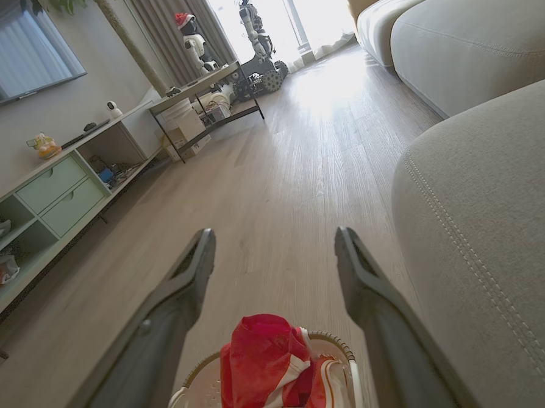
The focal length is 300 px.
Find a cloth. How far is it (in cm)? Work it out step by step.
Position in the image: (277, 376)
Edge pixels: (220, 361), (337, 361)
Span in pixels = 337 - 220 = 117 px
True span: about 19.0 cm
Distance from the camera = focal length * true span / span in pixels = 300 * 19.0 / 117 = 48.7 cm
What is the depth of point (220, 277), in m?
0.971
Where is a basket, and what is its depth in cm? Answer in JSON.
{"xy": [201, 391], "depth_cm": 50.4}
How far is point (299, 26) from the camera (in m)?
3.566
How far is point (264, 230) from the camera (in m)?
1.085
